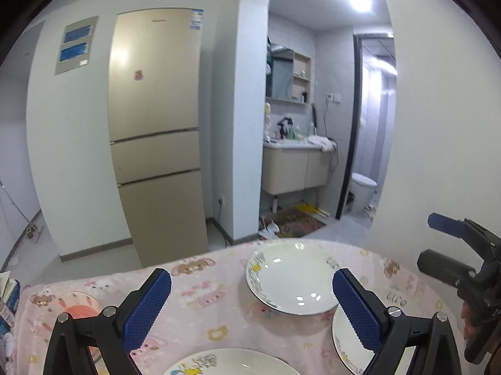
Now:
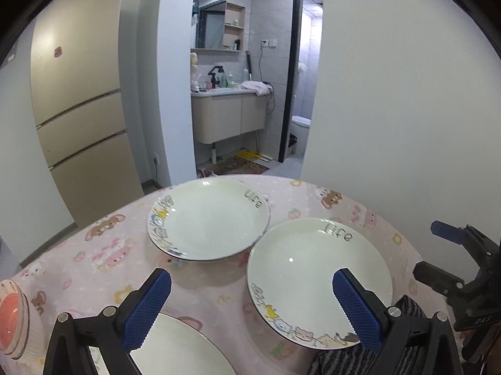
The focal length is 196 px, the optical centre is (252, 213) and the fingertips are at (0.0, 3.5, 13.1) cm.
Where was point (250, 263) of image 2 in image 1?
[334, 321]
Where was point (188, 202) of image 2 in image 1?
[278, 261]
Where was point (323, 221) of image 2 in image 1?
[387, 290]
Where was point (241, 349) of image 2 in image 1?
out of view
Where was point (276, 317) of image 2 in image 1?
[347, 361]
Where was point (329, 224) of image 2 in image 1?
[390, 292]
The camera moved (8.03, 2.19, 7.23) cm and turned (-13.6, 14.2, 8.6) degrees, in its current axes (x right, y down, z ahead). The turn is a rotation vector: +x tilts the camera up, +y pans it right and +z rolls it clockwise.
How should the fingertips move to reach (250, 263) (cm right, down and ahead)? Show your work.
Match in image 1: (334, 321)
Lens distortion: too large to triangulate
Depth ≈ 23.4 cm
Right of the camera ≈ -0.1 cm
Down from the camera ≈ 6.1 cm
From the fingertips = (right, down, depth) - fingertips = (-0.1, 6.1, 23.4) - (0.0, 3.5, 13.1) = (-0.1, 2.6, 10.3) cm
Would the fingertips close on that exact spot? no
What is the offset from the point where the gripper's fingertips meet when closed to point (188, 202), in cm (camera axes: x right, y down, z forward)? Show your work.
Match in image 1: (278, 261)
Lens distortion: too large to triangulate
Depth ≈ 36.4 cm
Right of the camera ≈ -12.3 cm
Down from the camera ≈ -2.1 cm
From the fingertips = (right, down, depth) - fingertips = (-12.3, -2.1, 36.4) - (0.0, 3.5, 13.1) = (-12.3, -5.6, 23.3) cm
Would the fingertips close on that exact spot? no
